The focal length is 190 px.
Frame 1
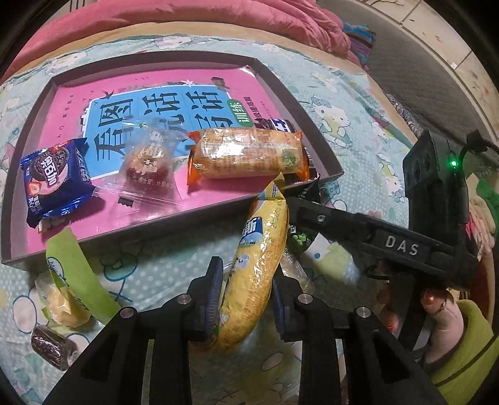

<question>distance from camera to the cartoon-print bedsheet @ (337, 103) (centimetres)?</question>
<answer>31.0 cm</answer>
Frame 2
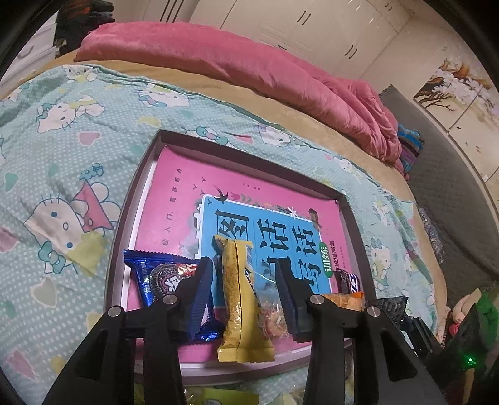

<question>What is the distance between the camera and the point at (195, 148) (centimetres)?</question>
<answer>21.0 cm</answer>
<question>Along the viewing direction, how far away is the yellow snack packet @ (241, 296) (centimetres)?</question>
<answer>12.6 cm</answer>
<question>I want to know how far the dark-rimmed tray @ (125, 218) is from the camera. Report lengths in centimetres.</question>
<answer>12.8 cm</answer>
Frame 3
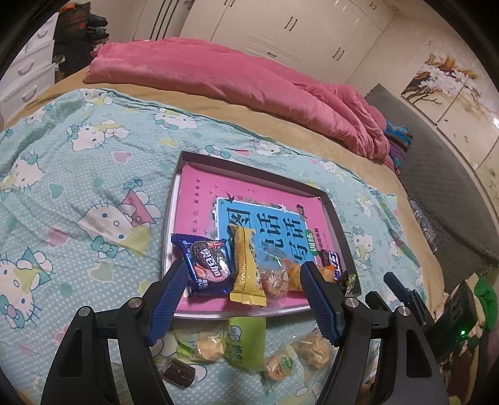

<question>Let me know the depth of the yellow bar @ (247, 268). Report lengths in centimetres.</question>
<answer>19.7 cm</answer>
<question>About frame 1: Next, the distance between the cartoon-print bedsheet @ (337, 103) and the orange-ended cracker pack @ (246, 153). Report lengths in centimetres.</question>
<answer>30.8 cm</answer>
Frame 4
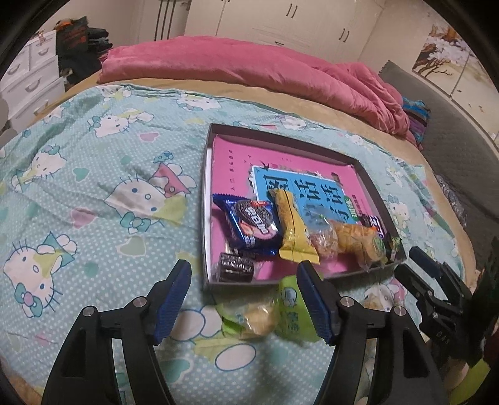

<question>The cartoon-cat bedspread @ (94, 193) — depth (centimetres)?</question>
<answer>18.0 cm</answer>
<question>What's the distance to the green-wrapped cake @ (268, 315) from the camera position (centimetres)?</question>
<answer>14.2 cm</answer>
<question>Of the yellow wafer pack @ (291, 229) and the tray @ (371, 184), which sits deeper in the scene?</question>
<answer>the tray</answer>
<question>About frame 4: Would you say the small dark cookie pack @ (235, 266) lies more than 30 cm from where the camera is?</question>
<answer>no</answer>
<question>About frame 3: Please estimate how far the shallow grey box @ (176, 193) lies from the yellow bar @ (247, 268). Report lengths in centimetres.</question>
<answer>13.8 cm</answer>
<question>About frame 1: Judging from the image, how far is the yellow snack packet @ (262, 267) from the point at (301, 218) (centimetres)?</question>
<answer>4.6 cm</answer>
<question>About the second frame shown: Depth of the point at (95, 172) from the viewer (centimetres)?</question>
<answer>14.8 cm</answer>
